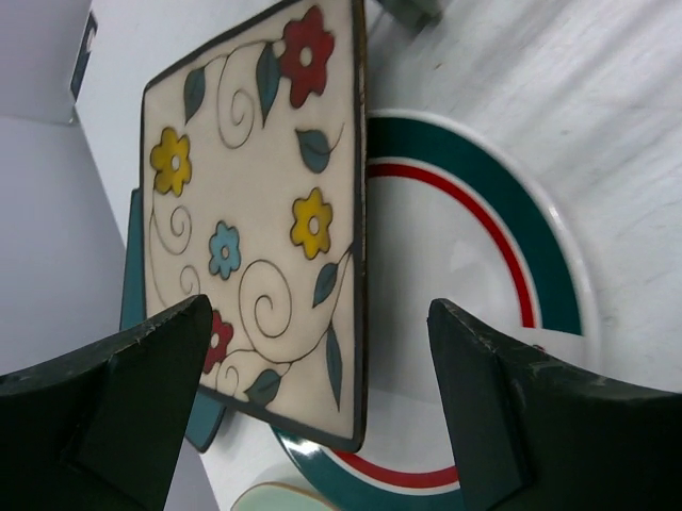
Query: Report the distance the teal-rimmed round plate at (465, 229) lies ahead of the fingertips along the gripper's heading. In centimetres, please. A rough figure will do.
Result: 4 centimetres
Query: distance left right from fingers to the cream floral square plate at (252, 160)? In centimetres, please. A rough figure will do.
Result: 4 centimetres left
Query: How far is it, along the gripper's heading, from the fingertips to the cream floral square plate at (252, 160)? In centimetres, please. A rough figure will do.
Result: 11 centimetres
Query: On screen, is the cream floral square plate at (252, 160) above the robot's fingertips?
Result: Yes
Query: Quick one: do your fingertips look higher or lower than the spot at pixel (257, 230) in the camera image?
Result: Lower
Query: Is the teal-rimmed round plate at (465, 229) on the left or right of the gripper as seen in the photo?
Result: Right
